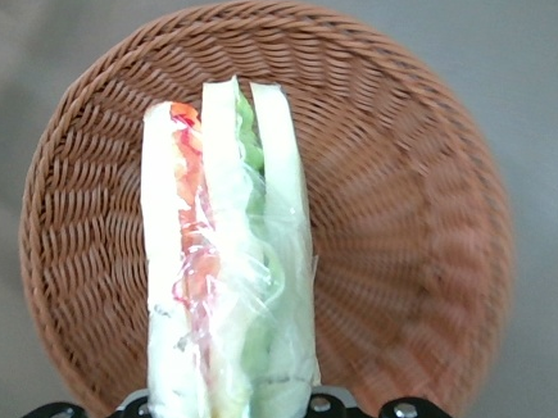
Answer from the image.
Q: How far away from the viewer does the sandwich at pixel 226,290 sit? Reply in plain English.
A: I'd estimate 0.121 metres.
Q: How far away from the viewer does the round reddish-brown wicker basket at pixel 403,239 sit? Reply in plain English.
A: I'd estimate 0.320 metres.
Q: How far away from the viewer does the point at 466,160 sit? Reply in plain English.
A: I'd estimate 0.266 metres.
Q: How far away from the viewer does the point at 273,305 sit? Reply in plain English.
A: I'd estimate 0.122 metres.
Q: How far away from the viewer does the point at 264,119 sit? Reply in plain English.
A: I'd estimate 0.160 metres.
Q: How far away from the viewer does the point at 334,77 sit? Reply in plain English.
A: I'd estimate 0.302 metres.
Q: Distance of the point at 218,139 from the lens? Reply in plain English.
A: Maybe 0.148 metres.
